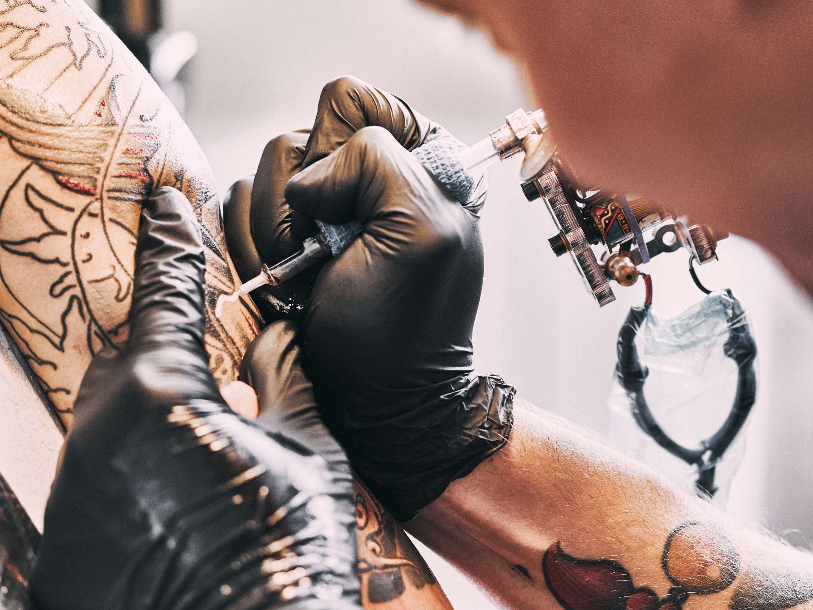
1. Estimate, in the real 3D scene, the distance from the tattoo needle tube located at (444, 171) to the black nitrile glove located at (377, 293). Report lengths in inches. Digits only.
1.8
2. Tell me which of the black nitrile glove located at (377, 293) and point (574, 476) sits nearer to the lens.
black nitrile glove located at (377, 293)
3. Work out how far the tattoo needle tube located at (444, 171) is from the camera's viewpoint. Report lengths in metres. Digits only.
0.217
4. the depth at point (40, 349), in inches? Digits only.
7.8
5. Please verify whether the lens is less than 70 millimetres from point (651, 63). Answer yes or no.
No
